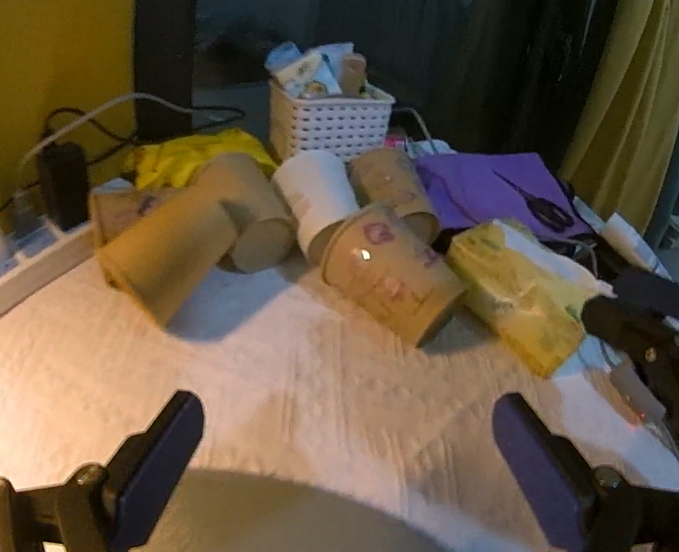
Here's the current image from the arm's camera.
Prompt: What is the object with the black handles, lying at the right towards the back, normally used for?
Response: It is a pair of scissors, used for cutting things such as paper or cloth.

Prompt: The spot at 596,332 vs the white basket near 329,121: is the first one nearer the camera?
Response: yep

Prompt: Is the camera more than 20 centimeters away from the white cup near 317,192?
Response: yep

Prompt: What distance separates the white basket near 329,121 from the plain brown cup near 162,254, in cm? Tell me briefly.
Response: Roughly 18.4 centimeters.

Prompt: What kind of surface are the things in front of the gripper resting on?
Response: They are on a table with a pale, slightly wrinkled covering.

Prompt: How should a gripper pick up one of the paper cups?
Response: Gently around its sides, without crushing it.

